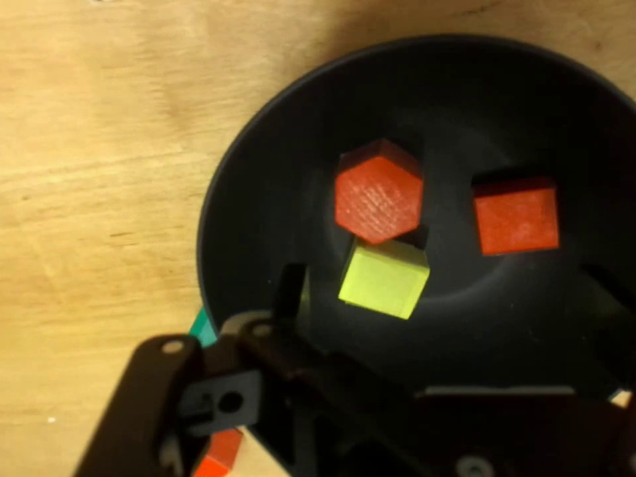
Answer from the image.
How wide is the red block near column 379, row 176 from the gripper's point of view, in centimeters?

around 3.5 centimeters

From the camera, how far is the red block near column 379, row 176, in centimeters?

around 19.1 centimeters

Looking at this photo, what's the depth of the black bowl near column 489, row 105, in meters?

around 0.197 meters

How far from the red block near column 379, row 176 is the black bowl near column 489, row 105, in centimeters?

around 5.4 centimeters

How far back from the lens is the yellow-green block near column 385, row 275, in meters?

around 0.210 meters

